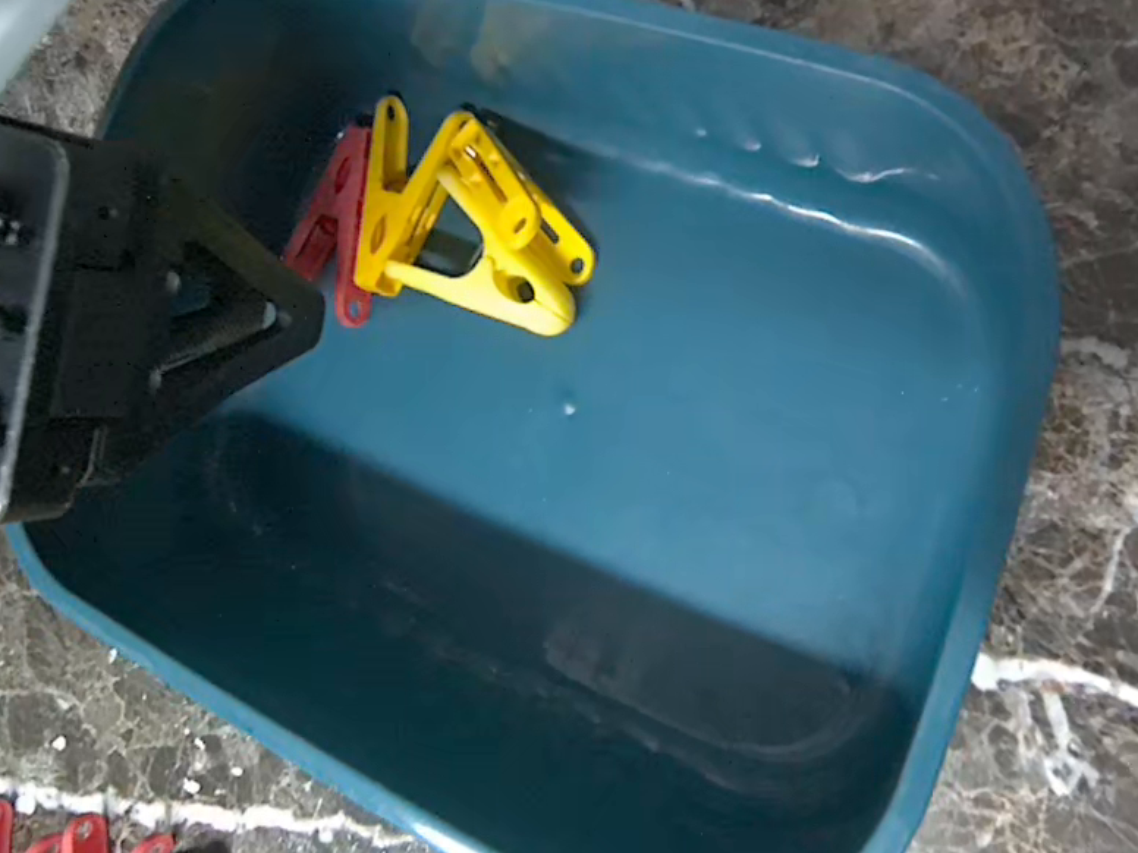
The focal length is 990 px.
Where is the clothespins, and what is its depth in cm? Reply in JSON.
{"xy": [393, 252], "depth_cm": 28.5}
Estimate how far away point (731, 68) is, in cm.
22.0
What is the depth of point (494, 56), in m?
0.26
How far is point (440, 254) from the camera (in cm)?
29.2
